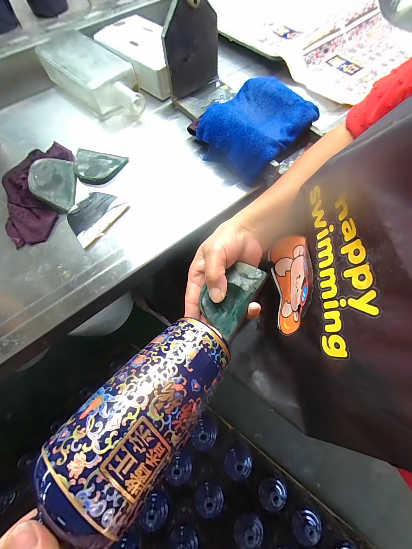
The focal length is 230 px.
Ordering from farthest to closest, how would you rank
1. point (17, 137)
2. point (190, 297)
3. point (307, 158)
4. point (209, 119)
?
point (17, 137)
point (209, 119)
point (307, 158)
point (190, 297)

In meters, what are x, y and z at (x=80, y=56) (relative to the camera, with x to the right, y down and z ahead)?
(-0.210, -0.363, 0.379)

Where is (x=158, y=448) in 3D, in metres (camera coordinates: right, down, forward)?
(-0.034, 0.125, 0.164)

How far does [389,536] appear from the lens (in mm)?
714

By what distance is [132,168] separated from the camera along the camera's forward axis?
427 mm

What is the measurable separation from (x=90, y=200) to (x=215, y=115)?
21.2 centimetres

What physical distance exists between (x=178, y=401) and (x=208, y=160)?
330 mm

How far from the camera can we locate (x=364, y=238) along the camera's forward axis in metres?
0.160

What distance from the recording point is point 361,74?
16.89 inches

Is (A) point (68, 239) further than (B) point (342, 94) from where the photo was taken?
No

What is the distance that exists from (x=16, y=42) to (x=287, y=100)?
1.705 feet

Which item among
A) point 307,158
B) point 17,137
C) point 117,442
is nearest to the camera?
point 117,442

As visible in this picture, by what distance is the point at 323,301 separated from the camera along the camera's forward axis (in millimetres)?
198

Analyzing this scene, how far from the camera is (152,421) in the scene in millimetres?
166

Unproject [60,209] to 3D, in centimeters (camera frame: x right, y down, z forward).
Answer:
(-20.5, -9.2, 32.1)

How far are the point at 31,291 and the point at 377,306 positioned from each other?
35.9cm

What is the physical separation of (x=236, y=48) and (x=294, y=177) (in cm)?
37.9

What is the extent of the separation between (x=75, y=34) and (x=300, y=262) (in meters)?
0.562

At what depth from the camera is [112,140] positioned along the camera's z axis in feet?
1.351

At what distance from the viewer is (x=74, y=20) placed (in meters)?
0.494

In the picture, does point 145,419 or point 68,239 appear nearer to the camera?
point 145,419

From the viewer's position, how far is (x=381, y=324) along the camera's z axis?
14.8 centimetres

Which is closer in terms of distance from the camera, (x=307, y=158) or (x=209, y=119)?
(x=307, y=158)
